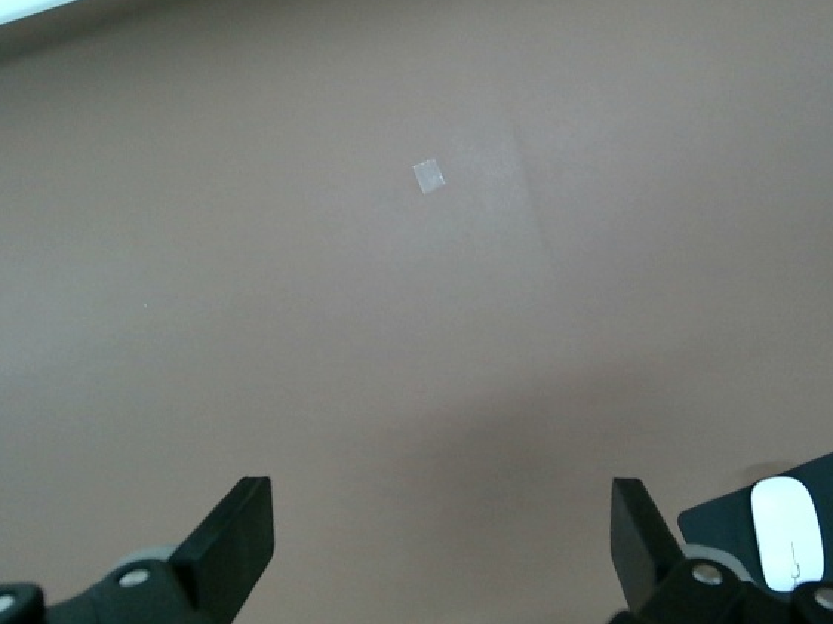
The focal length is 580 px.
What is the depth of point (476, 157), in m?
0.574
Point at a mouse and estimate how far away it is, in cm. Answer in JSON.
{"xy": [781, 504], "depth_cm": 54.9}
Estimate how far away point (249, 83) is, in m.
0.586
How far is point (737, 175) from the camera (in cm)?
55.8
